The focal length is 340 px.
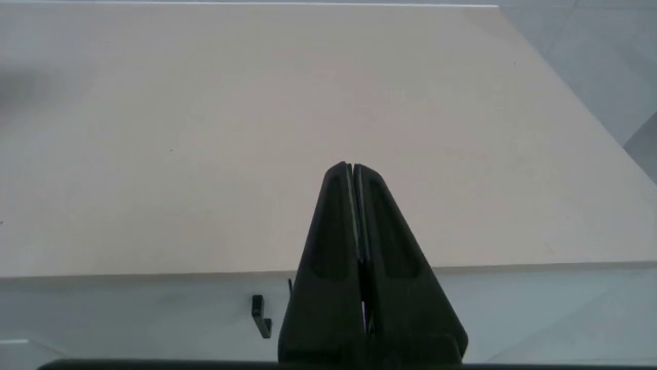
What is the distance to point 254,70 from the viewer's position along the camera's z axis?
511 millimetres

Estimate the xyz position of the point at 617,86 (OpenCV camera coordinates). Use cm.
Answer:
(75.4, -24.6, 85.2)

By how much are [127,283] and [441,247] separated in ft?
1.010

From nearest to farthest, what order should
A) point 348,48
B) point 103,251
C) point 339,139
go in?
point 103,251 < point 339,139 < point 348,48

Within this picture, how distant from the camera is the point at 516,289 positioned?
0.360 m

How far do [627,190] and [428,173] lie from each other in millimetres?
227

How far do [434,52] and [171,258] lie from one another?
1.606 feet

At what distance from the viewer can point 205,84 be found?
0.489m

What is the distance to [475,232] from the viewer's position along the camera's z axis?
0.338m

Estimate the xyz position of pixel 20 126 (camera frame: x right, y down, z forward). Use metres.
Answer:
(-0.397, -0.072, 0.432)

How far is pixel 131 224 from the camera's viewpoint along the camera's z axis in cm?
34.3

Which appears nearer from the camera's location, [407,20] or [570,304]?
[570,304]

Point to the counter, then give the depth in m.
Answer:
(307, 122), 0.439 m

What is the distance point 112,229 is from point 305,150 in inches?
8.74

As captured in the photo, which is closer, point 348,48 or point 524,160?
point 524,160

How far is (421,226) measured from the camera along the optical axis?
13.41 inches

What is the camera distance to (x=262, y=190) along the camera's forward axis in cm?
36.9

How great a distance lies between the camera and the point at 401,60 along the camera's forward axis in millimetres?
533
